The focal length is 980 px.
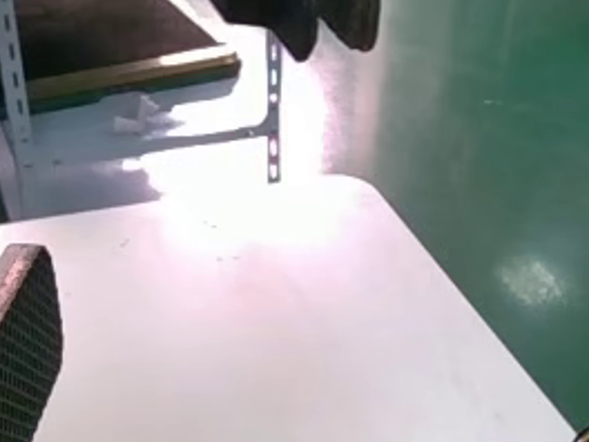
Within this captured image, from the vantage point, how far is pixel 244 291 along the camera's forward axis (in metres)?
0.937

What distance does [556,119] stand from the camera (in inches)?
98.26

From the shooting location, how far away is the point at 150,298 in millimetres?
926

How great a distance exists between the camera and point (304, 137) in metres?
2.391

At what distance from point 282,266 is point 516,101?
1752 millimetres

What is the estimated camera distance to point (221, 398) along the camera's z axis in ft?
2.684

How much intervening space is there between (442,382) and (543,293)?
112.1cm

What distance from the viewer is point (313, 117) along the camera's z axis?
2.484 metres

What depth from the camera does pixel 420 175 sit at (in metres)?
2.262

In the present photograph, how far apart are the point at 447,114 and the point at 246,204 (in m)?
1.549

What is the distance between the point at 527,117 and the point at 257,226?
1642 mm

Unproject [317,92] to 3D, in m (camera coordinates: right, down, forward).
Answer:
(0.063, -0.343, 2.597)

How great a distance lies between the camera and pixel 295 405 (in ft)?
2.668

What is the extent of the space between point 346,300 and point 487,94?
1787 mm

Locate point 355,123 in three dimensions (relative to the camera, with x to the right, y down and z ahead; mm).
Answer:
(155, -246, 2462)

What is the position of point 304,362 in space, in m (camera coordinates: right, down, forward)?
(0.009, 0.124, 0.855)

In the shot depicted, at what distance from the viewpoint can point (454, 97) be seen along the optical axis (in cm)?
260.1

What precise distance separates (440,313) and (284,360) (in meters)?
0.161
